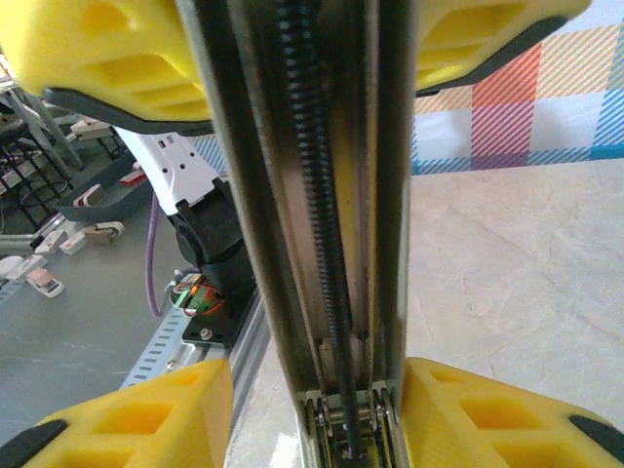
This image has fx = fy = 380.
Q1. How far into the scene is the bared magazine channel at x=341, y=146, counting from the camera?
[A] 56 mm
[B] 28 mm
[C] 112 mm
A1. A

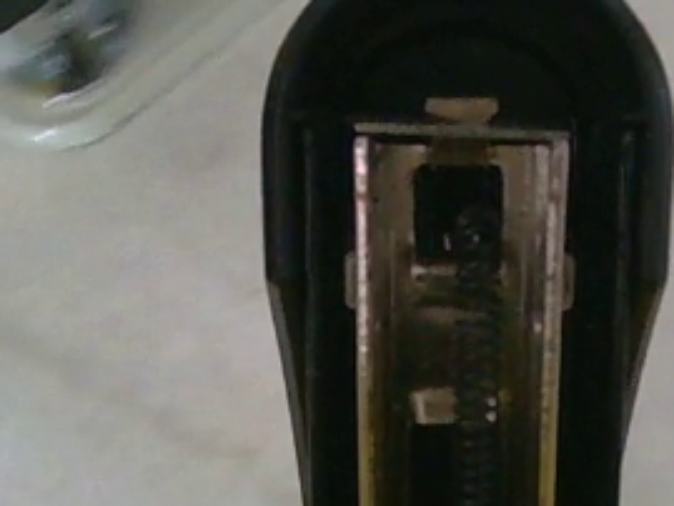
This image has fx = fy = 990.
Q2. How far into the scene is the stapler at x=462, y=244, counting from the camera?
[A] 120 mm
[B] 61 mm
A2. B

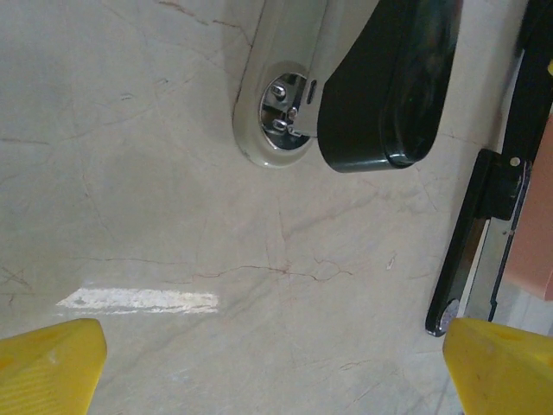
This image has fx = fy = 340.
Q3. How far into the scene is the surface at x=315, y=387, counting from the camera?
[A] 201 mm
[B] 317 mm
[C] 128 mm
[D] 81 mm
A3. A

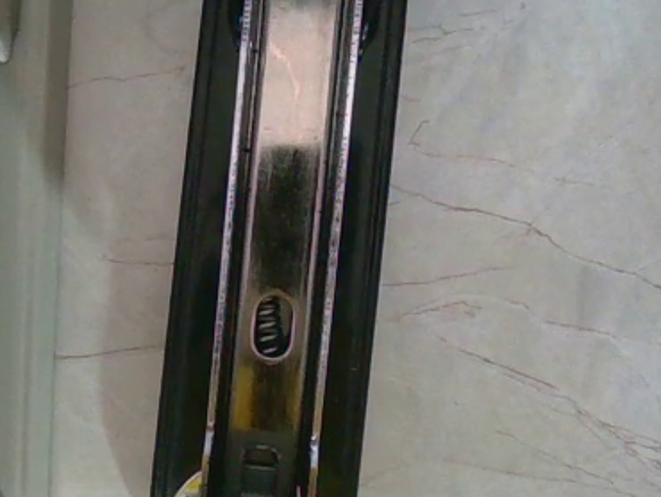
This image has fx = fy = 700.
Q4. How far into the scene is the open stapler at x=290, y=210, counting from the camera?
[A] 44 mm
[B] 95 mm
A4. B

